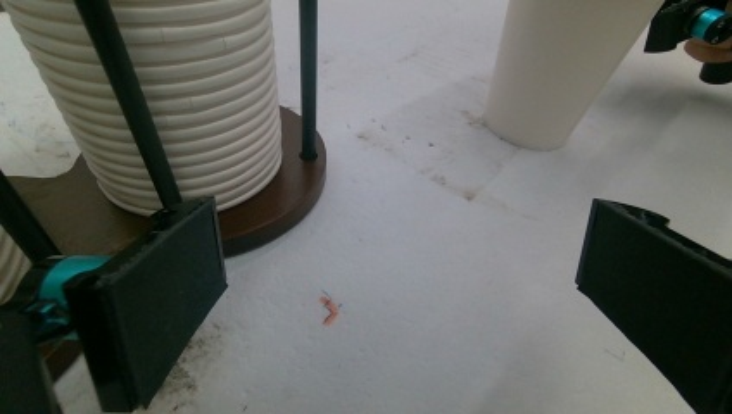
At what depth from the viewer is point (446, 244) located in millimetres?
160

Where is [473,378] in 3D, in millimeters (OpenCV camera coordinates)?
(35, 56, 120)

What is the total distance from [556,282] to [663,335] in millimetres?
86

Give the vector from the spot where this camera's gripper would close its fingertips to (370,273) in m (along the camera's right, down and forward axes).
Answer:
(-0.008, 0.020, 0.033)

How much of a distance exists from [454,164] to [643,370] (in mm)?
119

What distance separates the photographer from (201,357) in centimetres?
11.5

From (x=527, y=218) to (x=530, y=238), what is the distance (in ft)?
0.045

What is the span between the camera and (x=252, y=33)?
12.1 cm

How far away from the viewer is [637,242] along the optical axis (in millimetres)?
73

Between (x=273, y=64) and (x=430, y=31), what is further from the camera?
(x=430, y=31)

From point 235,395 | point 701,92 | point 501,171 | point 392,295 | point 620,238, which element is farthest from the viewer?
point 701,92

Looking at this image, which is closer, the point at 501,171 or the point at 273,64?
the point at 273,64

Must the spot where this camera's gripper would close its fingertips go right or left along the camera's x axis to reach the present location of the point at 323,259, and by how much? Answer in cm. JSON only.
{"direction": "left", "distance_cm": 2.7}

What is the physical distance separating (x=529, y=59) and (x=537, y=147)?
5.5 centimetres

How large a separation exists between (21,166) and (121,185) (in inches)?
3.14

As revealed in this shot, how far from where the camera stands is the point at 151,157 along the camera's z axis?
112mm

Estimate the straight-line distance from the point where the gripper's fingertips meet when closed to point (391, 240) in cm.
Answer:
4.7

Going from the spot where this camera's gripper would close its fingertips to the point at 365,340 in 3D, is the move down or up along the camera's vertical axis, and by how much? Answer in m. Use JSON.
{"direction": "down", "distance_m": 0.039}

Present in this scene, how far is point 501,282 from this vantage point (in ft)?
0.488

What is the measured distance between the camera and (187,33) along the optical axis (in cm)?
10.2

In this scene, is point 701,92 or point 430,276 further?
point 701,92

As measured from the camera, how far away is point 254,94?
0.131 m

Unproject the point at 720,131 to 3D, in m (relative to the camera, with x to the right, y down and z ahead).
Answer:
(0.255, -0.053, 0.266)

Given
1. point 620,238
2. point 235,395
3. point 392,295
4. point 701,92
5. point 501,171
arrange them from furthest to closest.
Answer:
1. point 701,92
2. point 501,171
3. point 392,295
4. point 235,395
5. point 620,238

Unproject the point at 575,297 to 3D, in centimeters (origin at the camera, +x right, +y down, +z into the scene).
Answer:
(8.3, 3.6, 14.7)

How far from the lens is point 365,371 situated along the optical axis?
118 mm

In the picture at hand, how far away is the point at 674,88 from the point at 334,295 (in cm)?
35.4
